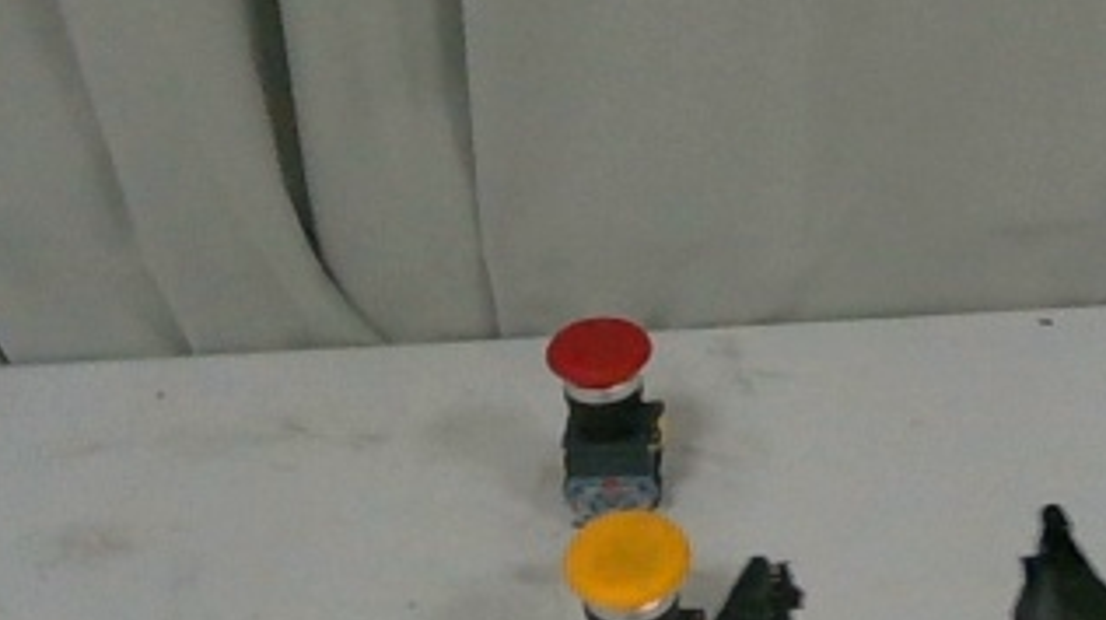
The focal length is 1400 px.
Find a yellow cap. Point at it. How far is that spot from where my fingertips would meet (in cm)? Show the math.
Where the fingertips would meet: pixel (850, 579), depth ≈ 10.0 cm
Yellow cap: pixel (624, 562), depth ≈ 41.0 cm
Ahead = object depth - fingertip depth = 41.0 - 10.0 = 31.0 cm
Right of the fingertips ≈ -4.2 cm
Down from the fingertips ≈ 6.5 cm
Distance = √(ahead² + right² + down²) = √(31.0² + (-4.2)² + 6.5²) = 32.0 cm
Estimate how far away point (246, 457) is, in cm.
57.8
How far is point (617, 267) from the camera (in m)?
0.612
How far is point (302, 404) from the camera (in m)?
0.607
